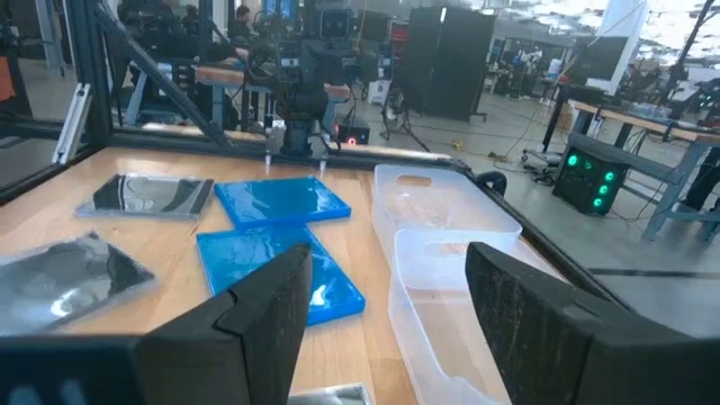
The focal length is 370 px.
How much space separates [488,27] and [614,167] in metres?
2.428

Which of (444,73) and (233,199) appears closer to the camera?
(233,199)

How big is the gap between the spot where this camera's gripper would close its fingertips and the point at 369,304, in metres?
0.276

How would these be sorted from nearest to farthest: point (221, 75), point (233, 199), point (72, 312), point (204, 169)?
1. point (72, 312)
2. point (233, 199)
3. point (204, 169)
4. point (221, 75)

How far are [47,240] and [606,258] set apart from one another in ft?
9.722

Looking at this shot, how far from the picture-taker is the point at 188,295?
34.5 cm

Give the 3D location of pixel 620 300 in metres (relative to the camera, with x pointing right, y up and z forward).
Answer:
(0.297, -0.113, 0.409)

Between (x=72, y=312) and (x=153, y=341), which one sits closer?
(x=153, y=341)

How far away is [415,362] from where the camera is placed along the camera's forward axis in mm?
303

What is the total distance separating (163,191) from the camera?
0.529m

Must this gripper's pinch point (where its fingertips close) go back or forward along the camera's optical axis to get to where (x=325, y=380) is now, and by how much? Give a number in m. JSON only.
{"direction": "forward", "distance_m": 0.171}

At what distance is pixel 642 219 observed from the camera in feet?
10.412

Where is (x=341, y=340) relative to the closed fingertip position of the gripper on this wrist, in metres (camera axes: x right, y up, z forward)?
(-0.026, -0.104, 0.211)

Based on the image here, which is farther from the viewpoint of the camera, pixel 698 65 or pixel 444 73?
pixel 444 73

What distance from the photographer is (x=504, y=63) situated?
4.640m

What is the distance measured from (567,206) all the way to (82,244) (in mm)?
3714

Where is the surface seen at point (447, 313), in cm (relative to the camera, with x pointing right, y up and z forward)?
(9.1, -11.5, 37.5)

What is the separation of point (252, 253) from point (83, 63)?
19.90 inches

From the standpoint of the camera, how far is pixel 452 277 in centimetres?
40.4

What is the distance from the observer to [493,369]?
0.314 meters

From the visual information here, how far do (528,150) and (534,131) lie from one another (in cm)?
52.4

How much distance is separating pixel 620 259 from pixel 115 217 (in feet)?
9.781

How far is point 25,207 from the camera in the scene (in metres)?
0.445

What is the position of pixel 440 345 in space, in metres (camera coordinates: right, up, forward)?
(0.074, -0.132, 0.332)

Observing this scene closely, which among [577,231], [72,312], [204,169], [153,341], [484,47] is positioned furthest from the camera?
[484,47]

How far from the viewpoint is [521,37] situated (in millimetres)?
4475

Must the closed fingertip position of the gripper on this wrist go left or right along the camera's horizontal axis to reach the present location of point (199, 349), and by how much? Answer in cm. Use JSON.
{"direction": "left", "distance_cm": 3.0}
